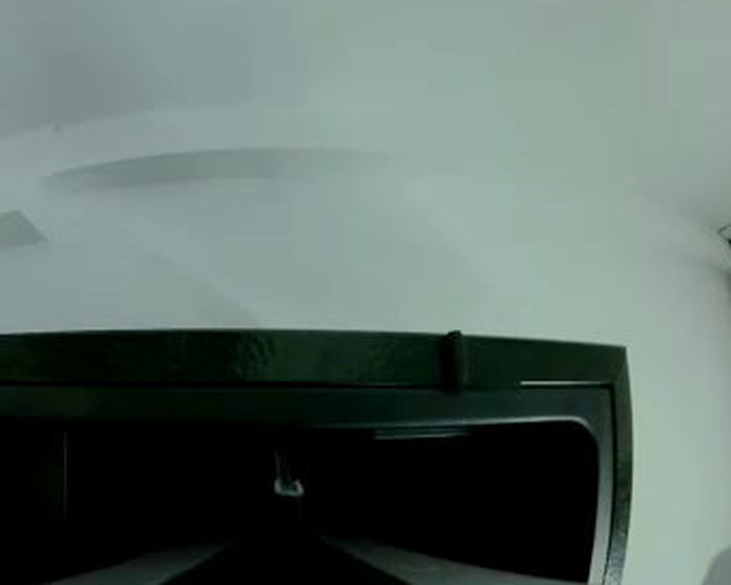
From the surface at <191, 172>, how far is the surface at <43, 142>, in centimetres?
They're about 35.8 centimetres apart.
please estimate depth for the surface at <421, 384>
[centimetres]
The camera is 11.7 centimetres from the surface at <421, 384>.
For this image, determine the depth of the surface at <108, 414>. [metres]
Estimated at 0.083 metres.
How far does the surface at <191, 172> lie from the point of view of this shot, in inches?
The depth is 22.2 inches.
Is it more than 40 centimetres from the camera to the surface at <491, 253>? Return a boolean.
true
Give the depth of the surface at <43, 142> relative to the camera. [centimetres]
47.7 centimetres.
